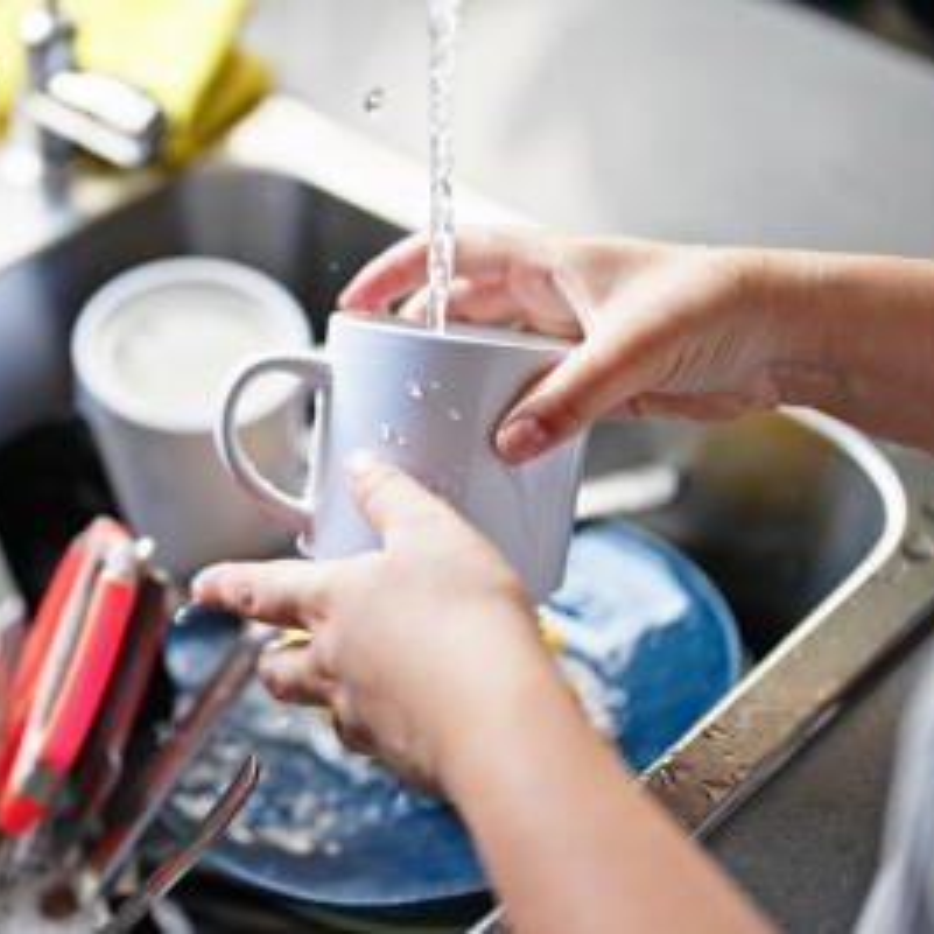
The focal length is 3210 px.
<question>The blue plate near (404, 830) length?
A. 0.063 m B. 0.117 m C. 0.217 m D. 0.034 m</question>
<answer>C</answer>
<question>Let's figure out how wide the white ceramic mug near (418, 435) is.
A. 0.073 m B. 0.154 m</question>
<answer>A</answer>
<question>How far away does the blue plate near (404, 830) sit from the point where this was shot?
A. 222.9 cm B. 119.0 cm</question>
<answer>B</answer>
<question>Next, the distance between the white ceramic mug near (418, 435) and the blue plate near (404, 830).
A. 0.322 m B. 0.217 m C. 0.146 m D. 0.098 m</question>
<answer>B</answer>
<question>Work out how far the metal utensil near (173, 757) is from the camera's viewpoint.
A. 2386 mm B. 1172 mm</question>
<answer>B</answer>
